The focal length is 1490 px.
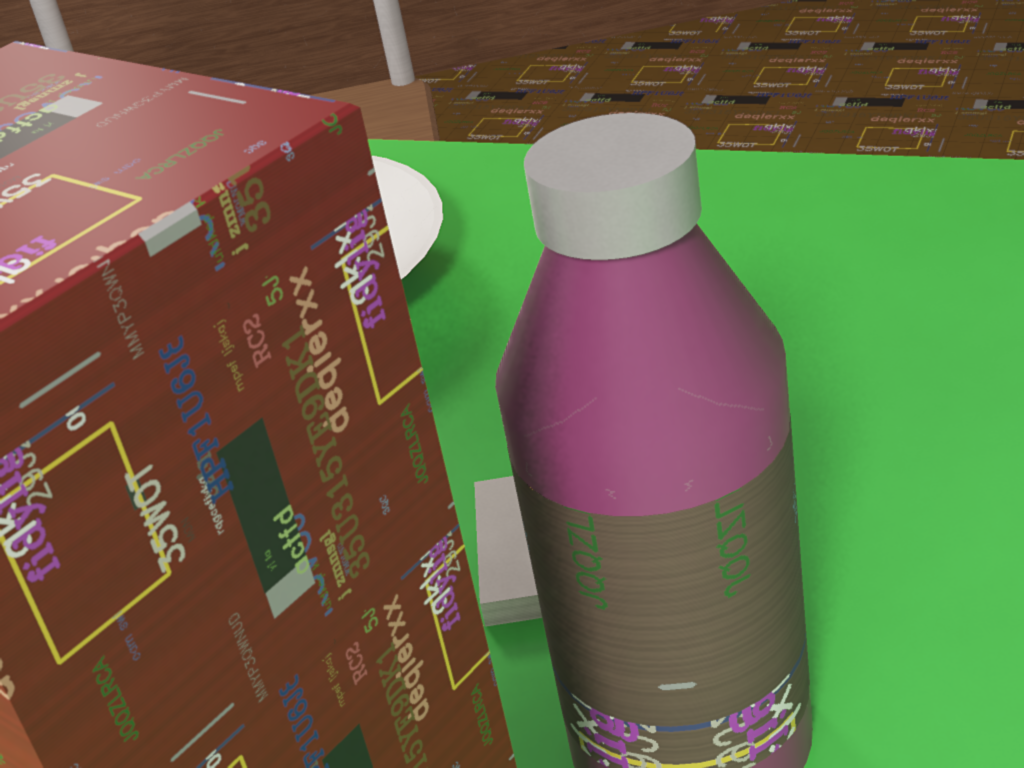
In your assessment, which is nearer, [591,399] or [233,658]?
[233,658]

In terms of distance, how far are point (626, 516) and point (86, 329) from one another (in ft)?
0.447

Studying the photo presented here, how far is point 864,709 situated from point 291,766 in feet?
0.588

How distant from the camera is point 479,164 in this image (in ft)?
1.984

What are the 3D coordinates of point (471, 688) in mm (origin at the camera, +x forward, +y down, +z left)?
(229, 47, 6)

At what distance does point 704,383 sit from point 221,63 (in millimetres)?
2835

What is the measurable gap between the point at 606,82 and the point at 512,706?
2.570m

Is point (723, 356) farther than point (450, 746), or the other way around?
point (723, 356)

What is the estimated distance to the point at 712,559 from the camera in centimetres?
27.9

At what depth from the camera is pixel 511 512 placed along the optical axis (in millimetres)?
406

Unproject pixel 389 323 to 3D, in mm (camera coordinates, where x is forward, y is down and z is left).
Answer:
(193, -8, 16)

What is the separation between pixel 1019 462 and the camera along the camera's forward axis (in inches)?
15.77

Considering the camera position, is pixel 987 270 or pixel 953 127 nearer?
pixel 987 270

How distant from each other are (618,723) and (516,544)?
9.4 centimetres

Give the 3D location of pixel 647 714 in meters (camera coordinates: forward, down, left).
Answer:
(0.301, 0.067, -0.027)

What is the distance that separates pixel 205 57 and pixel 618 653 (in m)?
2.814

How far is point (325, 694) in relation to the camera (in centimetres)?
20.1

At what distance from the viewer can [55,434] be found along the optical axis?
6.14 inches

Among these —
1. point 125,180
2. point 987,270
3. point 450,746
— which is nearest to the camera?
point 125,180

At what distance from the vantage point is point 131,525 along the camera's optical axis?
167 millimetres

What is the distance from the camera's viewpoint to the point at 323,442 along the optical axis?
189mm

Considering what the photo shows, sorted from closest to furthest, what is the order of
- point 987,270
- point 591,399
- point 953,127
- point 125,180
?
point 125,180 < point 591,399 < point 987,270 < point 953,127

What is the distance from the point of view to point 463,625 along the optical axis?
223 mm
